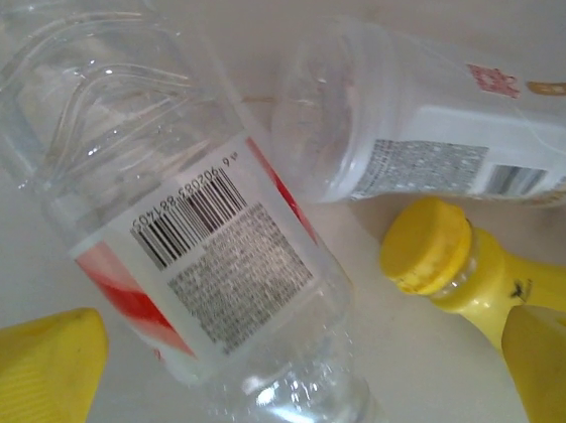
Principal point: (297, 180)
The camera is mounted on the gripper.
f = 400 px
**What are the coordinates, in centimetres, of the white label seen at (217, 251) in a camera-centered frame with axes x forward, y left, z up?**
[10.4, 2.1, -1.9]

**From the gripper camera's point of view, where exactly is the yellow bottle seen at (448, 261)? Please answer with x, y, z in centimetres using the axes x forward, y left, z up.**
[15.7, -6.0, -3.2]

